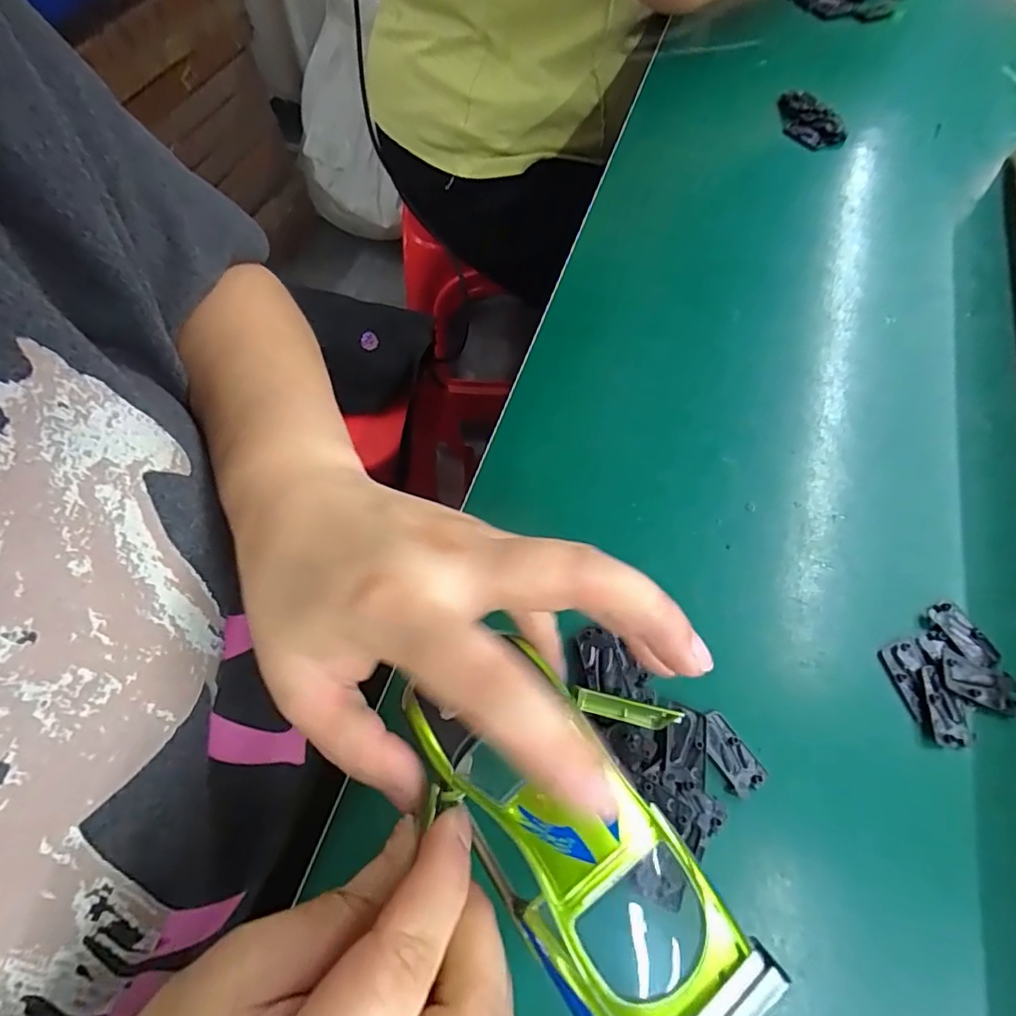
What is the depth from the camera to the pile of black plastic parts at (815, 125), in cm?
42.8
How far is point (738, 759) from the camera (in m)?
0.232
